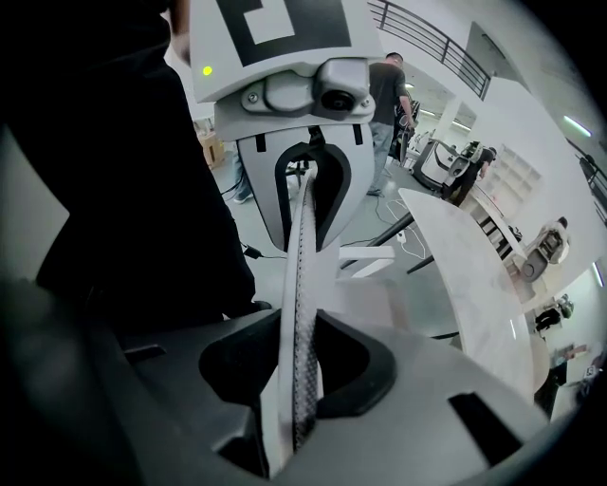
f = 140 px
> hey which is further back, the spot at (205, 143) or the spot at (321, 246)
the spot at (205, 143)
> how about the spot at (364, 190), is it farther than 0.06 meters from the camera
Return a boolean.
true
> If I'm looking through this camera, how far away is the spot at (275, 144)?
0.094 meters
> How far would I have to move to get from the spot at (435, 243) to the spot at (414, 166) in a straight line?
3.857 meters
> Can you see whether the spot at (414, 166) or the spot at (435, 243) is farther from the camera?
the spot at (414, 166)
